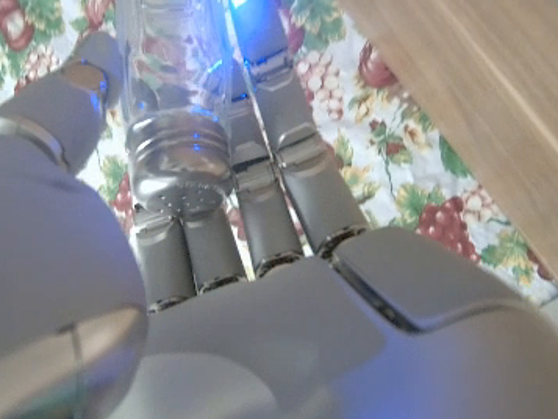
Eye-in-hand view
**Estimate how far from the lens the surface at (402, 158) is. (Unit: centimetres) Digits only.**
50.1

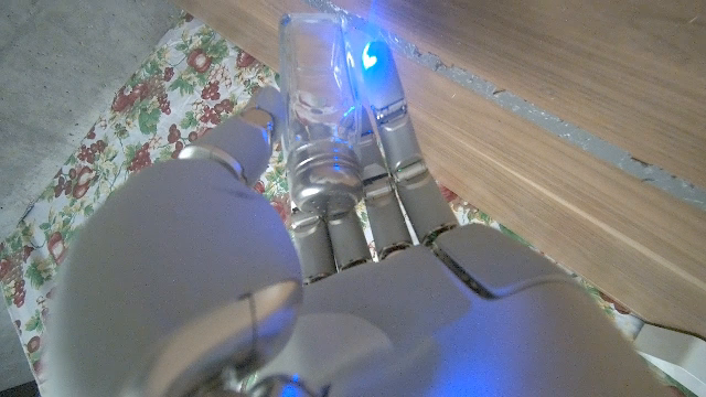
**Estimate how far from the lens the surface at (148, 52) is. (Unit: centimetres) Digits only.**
77.1

